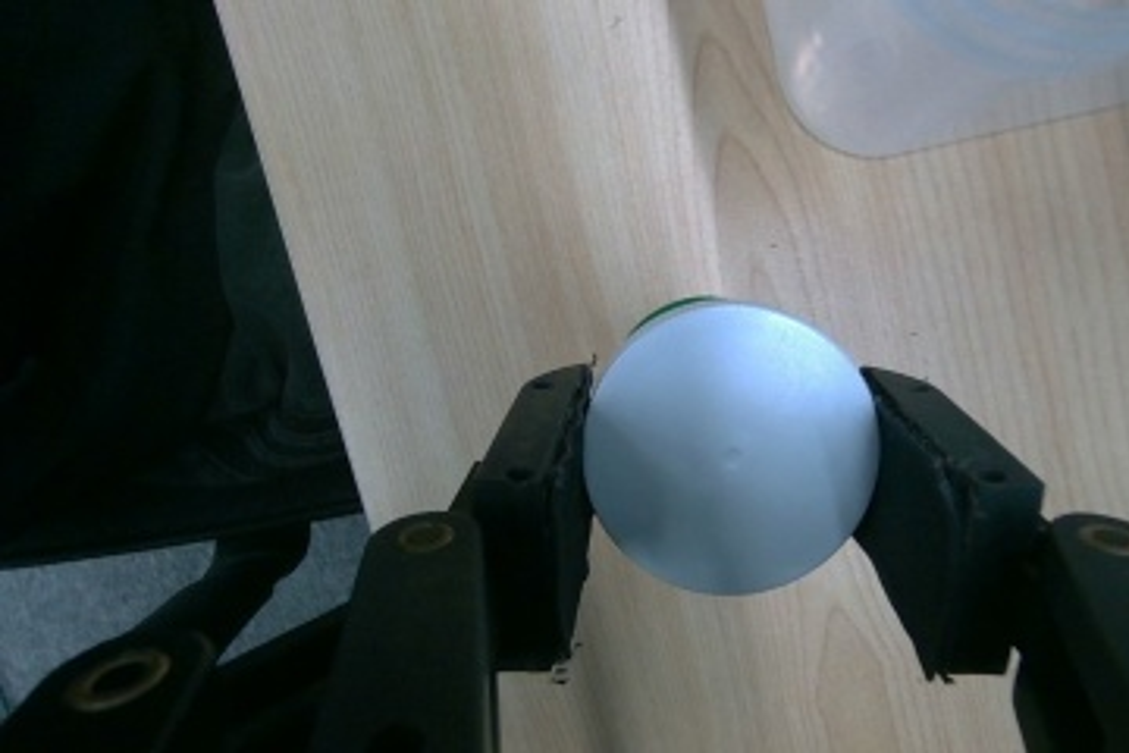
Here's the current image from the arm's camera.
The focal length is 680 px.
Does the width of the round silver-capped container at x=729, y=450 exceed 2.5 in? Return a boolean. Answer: false
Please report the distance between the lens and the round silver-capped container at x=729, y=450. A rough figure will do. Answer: approx. 3 in
